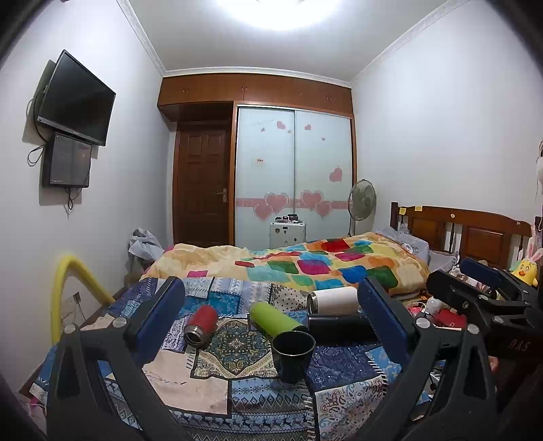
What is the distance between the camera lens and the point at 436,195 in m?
1.218

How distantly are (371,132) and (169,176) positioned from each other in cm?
279.4

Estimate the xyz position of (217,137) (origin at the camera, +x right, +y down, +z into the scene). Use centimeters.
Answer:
(-81.4, -118.9, 283.1)

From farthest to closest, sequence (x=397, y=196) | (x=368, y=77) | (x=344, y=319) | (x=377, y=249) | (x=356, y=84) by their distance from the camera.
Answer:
(x=356, y=84)
(x=368, y=77)
(x=397, y=196)
(x=377, y=249)
(x=344, y=319)

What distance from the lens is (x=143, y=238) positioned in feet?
5.561

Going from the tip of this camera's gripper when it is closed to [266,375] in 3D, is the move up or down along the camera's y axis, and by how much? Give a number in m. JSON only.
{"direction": "down", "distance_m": 0.256}

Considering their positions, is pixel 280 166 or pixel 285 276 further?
pixel 280 166

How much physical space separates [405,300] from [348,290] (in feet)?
2.096

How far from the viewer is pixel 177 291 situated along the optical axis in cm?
9.7

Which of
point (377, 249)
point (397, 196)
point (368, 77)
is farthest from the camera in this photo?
point (368, 77)

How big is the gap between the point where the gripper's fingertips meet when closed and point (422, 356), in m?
0.100

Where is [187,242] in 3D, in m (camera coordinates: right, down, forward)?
(-1.265, 0.348, 2.906)

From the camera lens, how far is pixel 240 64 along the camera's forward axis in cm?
208.9

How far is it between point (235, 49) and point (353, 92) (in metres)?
1.647

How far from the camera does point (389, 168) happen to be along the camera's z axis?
183.1 cm

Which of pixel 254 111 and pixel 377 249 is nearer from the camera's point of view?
pixel 377 249

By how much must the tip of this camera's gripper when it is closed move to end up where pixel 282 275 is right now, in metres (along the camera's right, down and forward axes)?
(0.044, 0.214, 0.750)

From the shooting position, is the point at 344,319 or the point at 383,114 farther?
the point at 383,114

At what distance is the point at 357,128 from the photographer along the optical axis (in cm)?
238.4

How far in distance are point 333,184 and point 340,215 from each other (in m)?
0.410

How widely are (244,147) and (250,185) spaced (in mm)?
460

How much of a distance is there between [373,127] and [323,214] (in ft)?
4.010

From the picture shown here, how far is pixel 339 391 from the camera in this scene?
249 mm

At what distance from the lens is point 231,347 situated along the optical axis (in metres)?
0.397

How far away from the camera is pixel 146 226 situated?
2.085 metres

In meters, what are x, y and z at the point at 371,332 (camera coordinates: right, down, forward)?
(0.228, 0.262, 0.387)

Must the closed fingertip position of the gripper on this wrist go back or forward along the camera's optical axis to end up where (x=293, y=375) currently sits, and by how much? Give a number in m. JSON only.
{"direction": "forward", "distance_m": 0.147}
